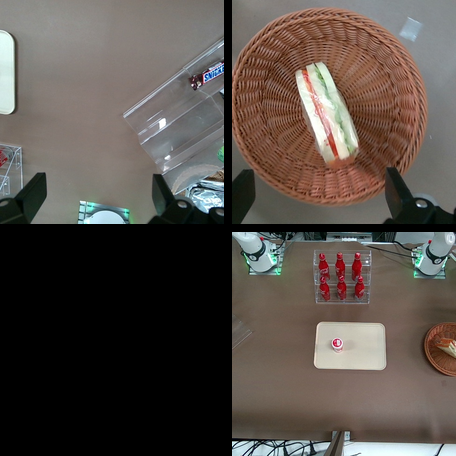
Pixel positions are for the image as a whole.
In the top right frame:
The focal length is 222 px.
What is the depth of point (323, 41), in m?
0.35
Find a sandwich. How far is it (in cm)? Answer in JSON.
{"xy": [324, 115], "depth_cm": 27.9}
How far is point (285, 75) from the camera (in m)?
0.36
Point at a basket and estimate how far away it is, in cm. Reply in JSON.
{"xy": [264, 121], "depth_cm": 38.1}
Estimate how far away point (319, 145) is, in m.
0.26
